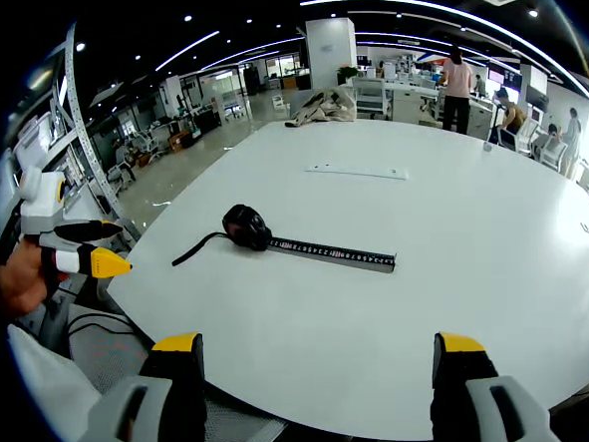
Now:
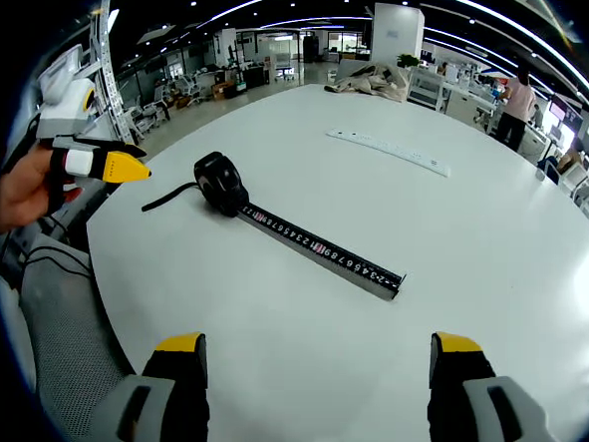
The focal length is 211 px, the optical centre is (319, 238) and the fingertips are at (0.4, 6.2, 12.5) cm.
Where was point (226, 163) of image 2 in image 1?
[252, 211]
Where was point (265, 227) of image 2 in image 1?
[292, 251]
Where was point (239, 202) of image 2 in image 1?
[266, 238]
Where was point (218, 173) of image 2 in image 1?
[250, 220]
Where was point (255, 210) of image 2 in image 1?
[280, 241]
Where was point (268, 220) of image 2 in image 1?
[293, 245]
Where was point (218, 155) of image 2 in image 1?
[242, 206]
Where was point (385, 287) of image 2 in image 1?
[386, 264]
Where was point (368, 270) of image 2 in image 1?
[372, 258]
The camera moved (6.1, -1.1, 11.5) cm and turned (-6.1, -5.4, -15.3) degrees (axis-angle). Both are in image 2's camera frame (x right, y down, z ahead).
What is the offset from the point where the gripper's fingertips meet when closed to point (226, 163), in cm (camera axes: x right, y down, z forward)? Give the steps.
Match in image 1: (252, 211)
Lens distortion: too large to triangulate
Depth ≈ 26.1 cm
Right of the camera ≈ -13.0 cm
Down from the camera ≈ -10.4 cm
Offset = (right, down, depth) - fingertips = (-13.0, -10.4, 26.1) - (0.4, 6.2, 12.5) = (-13.4, -16.6, 13.6) cm
If I closed now, would that point be between the fingertips? no
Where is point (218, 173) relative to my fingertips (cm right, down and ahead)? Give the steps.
Match in image 1: (250, 220)
Lens distortion: too large to triangulate
Depth ≈ 25.2 cm
Right of the camera ≈ -13.6 cm
Down from the camera ≈ -8.8 cm
Offset = (right, down, depth) - fingertips = (-13.6, -8.8, 25.2) - (0.4, 6.2, 12.5) = (-14.0, -15.0, 12.7) cm
If I closed now, would that point be between the fingertips? no
